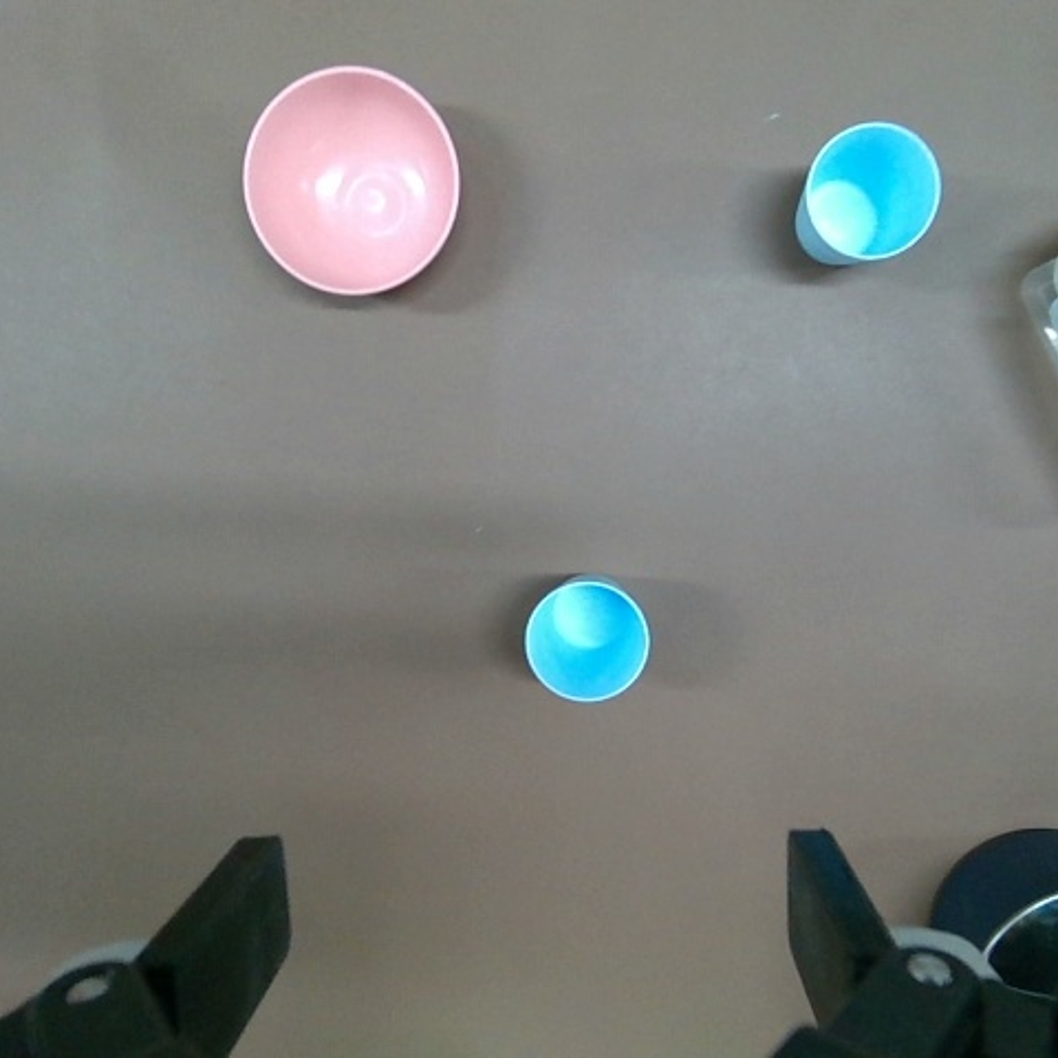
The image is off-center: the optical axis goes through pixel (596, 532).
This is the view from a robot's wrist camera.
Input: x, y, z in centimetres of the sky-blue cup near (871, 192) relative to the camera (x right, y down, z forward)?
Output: (18.2, -22.4, 55.9)
